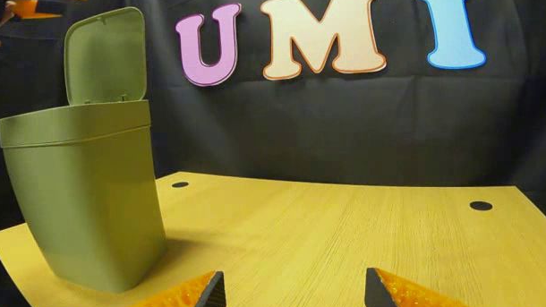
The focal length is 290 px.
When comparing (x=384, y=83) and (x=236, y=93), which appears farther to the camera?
(x=236, y=93)

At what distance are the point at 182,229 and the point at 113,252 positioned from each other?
0.796 feet

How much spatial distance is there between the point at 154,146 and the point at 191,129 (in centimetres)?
25.2

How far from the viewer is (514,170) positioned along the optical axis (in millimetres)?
598

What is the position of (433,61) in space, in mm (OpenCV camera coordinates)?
(416, -283, 655)

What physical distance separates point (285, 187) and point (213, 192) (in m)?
0.208

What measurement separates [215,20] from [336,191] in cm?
78.0

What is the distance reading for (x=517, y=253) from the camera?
0.323 m

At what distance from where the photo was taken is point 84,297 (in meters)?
0.313

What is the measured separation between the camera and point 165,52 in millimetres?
1076

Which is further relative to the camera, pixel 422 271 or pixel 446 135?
pixel 446 135

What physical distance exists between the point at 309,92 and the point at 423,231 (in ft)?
1.786

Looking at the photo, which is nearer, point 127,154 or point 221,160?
point 127,154

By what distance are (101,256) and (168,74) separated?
0.938 m

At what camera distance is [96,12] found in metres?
1.004

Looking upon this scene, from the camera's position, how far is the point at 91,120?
0.967 feet

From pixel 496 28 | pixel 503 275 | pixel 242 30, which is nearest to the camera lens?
pixel 503 275

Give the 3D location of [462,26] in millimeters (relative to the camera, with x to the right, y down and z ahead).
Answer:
(493, -395, 594)

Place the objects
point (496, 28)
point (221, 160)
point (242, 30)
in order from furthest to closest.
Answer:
point (221, 160) → point (242, 30) → point (496, 28)

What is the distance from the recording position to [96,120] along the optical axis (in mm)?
302

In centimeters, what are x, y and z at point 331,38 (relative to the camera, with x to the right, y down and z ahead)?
(16.3, -37.5, 77.4)

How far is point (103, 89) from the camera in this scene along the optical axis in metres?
0.440

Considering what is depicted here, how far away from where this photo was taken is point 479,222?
46.2 cm
